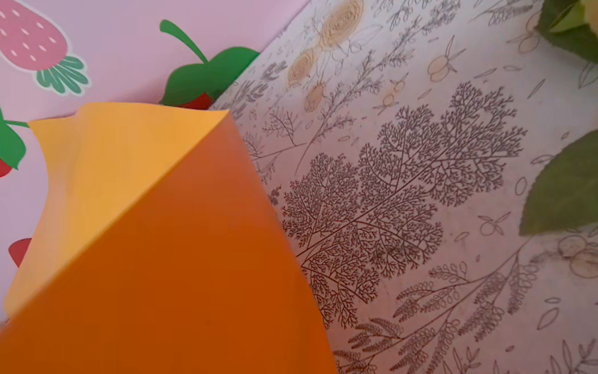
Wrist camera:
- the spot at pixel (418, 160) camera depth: 0.193 m
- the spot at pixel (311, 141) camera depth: 0.261 m
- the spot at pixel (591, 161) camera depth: 0.136 m
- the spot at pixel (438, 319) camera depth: 0.152 m
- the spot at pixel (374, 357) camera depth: 0.165 m
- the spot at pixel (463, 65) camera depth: 0.198 m
